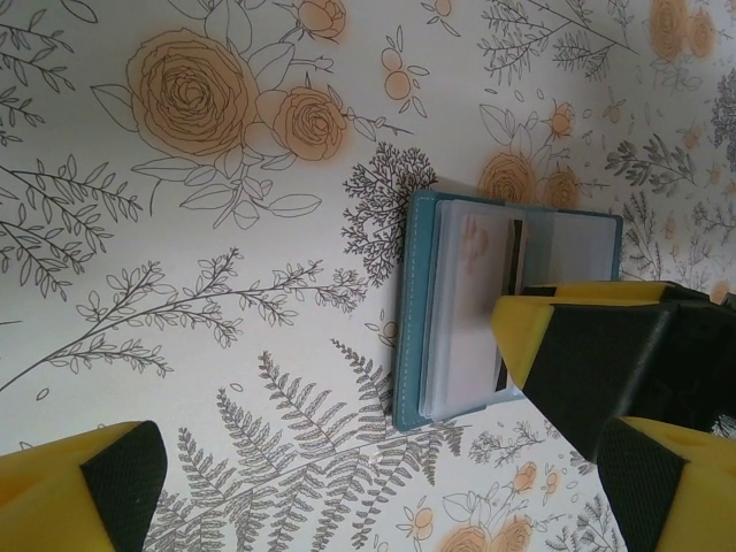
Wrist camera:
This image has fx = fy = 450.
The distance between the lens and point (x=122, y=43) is 13.3 centimetres.
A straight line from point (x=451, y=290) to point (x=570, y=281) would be 9.0 centimetres long.
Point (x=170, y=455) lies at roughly 15.4 centimetres from the camera.
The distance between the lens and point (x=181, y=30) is 14.0 centimetres.
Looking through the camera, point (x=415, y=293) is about 18.7 centimetres away.
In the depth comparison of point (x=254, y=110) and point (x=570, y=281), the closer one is point (x=254, y=110).
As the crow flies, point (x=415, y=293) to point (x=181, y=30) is 12.5 centimetres.
